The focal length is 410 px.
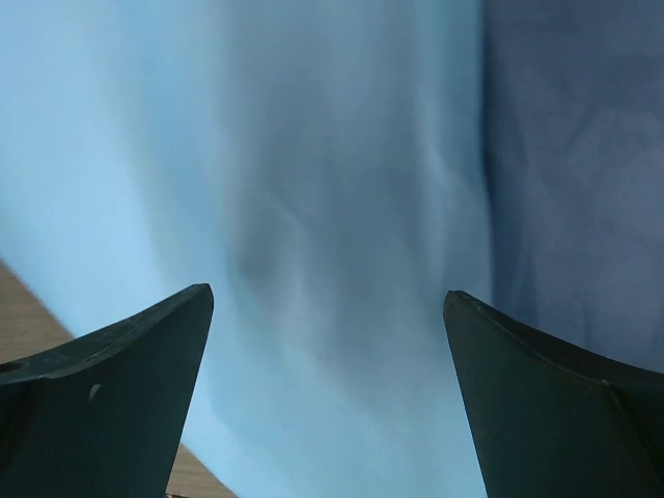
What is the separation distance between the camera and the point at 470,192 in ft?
0.542

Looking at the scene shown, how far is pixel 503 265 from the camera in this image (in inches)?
7.11

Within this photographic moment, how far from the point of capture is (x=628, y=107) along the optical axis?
0.155 m

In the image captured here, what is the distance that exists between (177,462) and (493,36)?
32.1 cm

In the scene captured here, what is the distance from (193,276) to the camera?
7.53 inches

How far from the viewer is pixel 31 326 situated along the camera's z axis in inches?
11.36

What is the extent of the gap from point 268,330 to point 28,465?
13.6 cm

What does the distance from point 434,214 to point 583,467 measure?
0.109 m

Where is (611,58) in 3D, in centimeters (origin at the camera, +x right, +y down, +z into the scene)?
(10.4, -7.1, 15.0)

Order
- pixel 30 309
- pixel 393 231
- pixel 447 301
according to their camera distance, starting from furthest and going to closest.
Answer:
pixel 30 309 > pixel 393 231 > pixel 447 301

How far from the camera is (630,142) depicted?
159 mm

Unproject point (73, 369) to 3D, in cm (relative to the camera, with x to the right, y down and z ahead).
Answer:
(-4.7, 2.2, 7.2)

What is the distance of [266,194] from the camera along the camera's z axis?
0.587ft

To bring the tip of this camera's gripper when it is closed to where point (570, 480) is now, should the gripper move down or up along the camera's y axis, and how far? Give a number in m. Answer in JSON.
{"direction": "down", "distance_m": 0.025}

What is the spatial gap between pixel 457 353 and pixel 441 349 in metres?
0.049

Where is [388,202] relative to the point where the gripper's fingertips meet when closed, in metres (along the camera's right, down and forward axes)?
(0.025, -0.037, 0.018)

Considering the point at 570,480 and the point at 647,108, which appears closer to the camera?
the point at 570,480

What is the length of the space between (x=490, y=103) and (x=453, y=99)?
0.045ft

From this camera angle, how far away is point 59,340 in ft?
0.937

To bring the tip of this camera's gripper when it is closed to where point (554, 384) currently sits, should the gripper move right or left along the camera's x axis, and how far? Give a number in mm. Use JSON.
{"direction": "right", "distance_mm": 44}

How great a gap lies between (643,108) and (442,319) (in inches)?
4.45

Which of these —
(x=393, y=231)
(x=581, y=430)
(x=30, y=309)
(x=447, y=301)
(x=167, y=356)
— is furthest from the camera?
(x=30, y=309)

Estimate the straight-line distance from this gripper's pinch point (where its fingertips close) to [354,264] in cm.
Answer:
3.4

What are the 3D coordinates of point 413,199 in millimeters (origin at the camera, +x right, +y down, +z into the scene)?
(32, -20, 165)

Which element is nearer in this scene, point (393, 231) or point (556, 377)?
point (556, 377)

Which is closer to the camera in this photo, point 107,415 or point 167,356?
point 107,415

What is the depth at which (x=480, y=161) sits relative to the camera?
16.3cm
